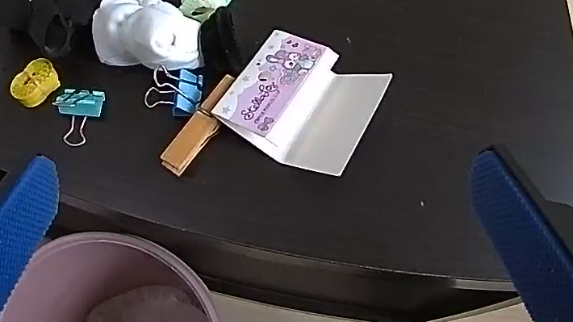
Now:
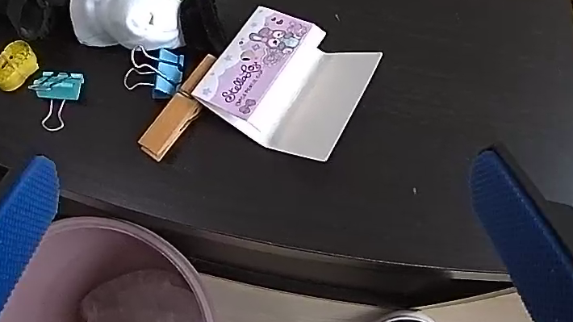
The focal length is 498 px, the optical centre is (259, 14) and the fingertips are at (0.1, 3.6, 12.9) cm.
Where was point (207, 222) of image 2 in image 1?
[223, 232]
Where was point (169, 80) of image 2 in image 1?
[189, 99]
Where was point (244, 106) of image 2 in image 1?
[262, 124]
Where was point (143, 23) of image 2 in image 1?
[165, 44]
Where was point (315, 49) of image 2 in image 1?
[328, 71]
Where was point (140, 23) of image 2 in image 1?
[162, 44]
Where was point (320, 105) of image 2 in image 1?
[333, 123]
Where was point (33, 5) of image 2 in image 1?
[57, 24]
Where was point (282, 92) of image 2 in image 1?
[297, 111]
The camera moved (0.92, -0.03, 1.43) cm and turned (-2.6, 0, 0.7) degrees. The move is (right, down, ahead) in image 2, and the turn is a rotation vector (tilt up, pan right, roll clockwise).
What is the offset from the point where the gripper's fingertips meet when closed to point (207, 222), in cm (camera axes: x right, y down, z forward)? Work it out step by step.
Same point in image 1: (223, 232)
Lens distortion: too large to triangulate
Depth: about 21.8 cm
Right of the camera: about -2.4 cm
Down from the camera: about 9.7 cm
From the fingertips = (right, down, depth) - fingertips = (-2.4, 9.7, 21.8) - (0.1, 3.6, 12.9) = (-2.5, 6.1, 8.9) cm
Between the fingers? no
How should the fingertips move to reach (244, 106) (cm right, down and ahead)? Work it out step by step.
Same point in image 1: (262, 124)
Lens distortion: small
With the camera's turn undone = (262, 124) rotated by (2.6, 0, -0.7) degrees = (263, 100)
Shift in x = 263 - 244 = 19 px
Pixels from centre = 263 - 259 = 4 px
Depth = (focal length * move right - pixels from centre * move ahead) / shift = (498 * 0.92 - 4 * 1.43) / 19 = (458.16 - 5.72) / 19 = 452.44 / 19 = 23.8 cm
Right of the camera = (x - centre x) * depth / focal length = (244 - 259) * 23.8 / 498 = -0.7 cm
Down from the camera = (y - centre y) * depth / focal length = (106 - 14) * 23.8 / 498 = 4.4 cm
From the fingertips = (right, down, depth) - fingertips = (-0.7, 4.4, 23.8) - (0.1, 3.6, 12.9) = (-0.8, 0.8, 10.9) cm
Between the fingers? no
